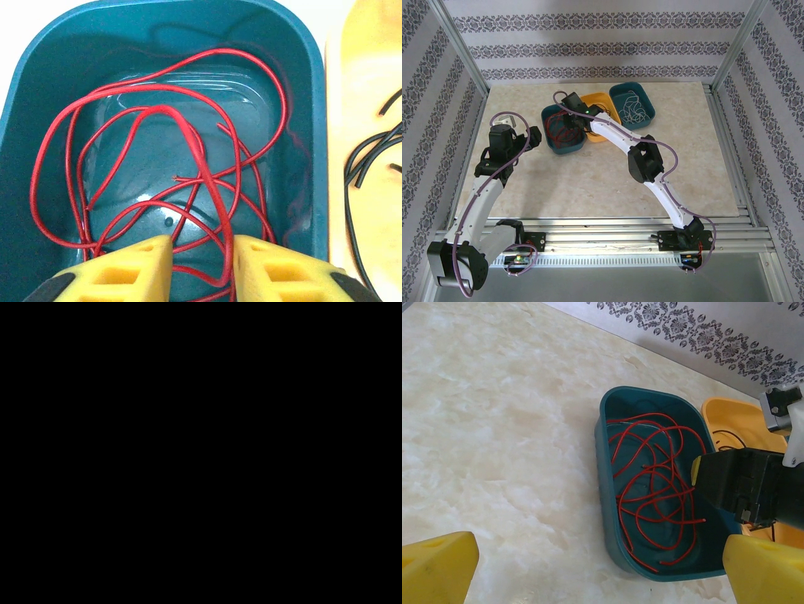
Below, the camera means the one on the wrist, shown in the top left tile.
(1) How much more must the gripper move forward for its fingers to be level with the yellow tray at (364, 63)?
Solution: about 0.104 m
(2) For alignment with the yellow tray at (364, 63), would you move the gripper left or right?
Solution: right
